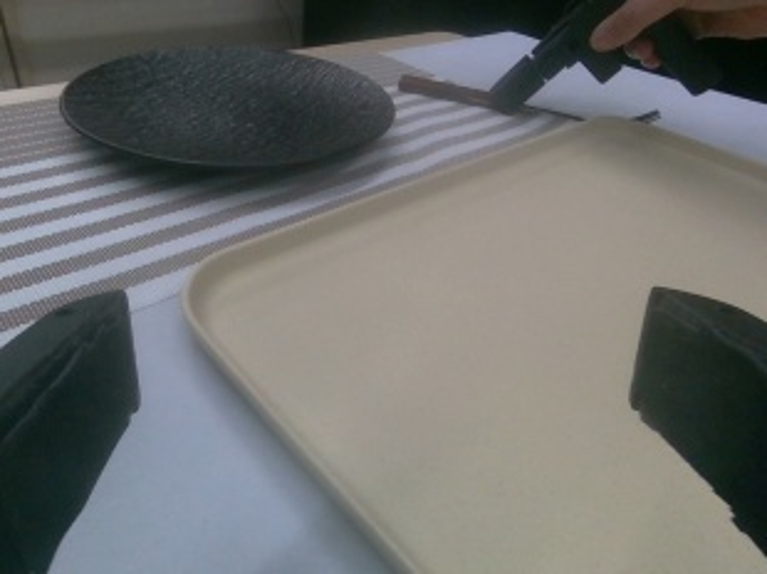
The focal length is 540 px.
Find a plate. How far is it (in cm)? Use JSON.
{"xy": [228, 107], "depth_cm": 37.0}
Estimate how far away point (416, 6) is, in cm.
134.0
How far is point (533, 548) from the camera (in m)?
0.149
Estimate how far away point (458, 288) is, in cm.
24.0
